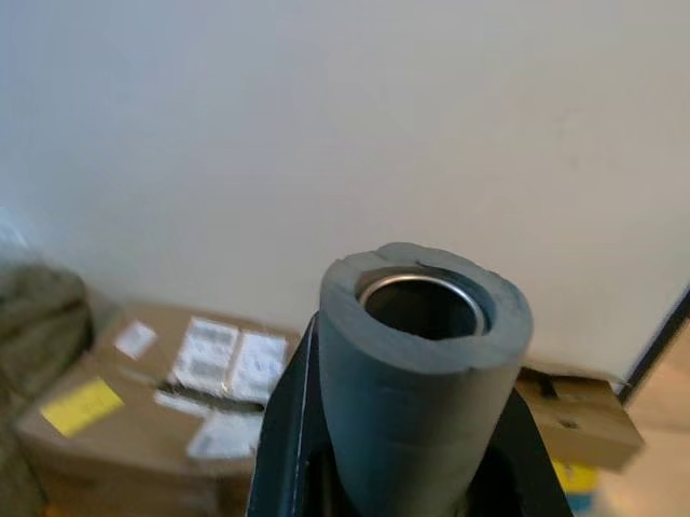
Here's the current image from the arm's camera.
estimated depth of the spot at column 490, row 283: 6.7 cm
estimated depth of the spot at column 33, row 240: 82.0 cm
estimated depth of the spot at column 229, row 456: 66.5 cm
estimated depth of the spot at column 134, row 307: 85.6 cm
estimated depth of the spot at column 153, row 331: 83.2 cm
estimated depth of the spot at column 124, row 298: 87.3 cm
